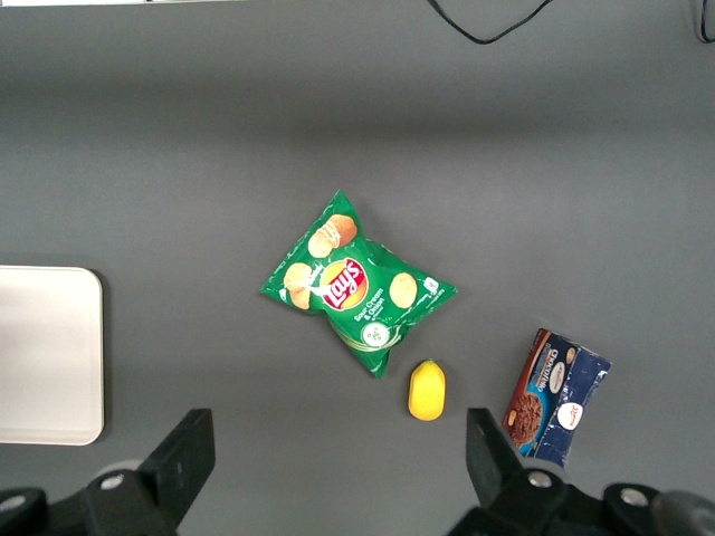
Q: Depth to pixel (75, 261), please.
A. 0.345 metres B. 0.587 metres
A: B
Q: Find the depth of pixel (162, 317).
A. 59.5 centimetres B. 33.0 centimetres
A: A
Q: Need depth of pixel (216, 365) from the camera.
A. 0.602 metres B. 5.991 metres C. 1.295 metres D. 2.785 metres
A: A
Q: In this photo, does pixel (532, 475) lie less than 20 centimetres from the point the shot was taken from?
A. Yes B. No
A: A
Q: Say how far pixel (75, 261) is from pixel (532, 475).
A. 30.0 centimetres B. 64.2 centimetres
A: B
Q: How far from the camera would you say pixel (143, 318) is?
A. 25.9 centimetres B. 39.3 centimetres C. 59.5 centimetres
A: C
